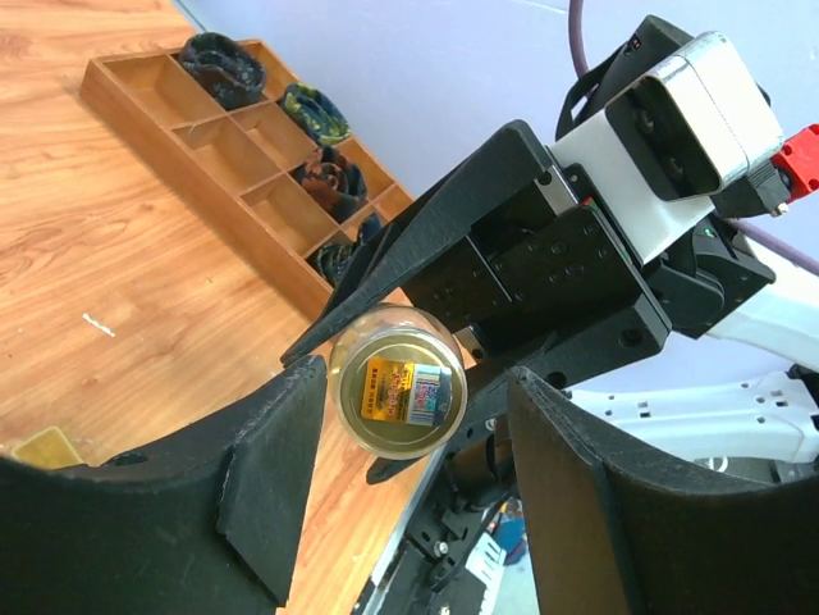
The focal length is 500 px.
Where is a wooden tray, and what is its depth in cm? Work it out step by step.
Location: (228, 163)
Endpoints: (152, 51), (346, 242)
Span in the image = √((346 − 152)² + (242 − 51)²) = 272 px
Real span ≈ 27.3 cm
Depth = focal length × real span ÷ span in the image = 500 × 27.3 ÷ 272 = 50.2 cm
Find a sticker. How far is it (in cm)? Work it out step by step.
Location: (407, 393)
Endpoints: (365, 387), (449, 397)
Span in the image = √((449 − 365)² + (397 − 387)²) = 85 px
Real span ≈ 2.5 cm
Depth = focal length × real span ÷ span in the image = 500 × 2.5 ÷ 85 = 14.7 cm
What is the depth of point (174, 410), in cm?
38.1
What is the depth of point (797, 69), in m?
0.52
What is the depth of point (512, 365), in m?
0.20
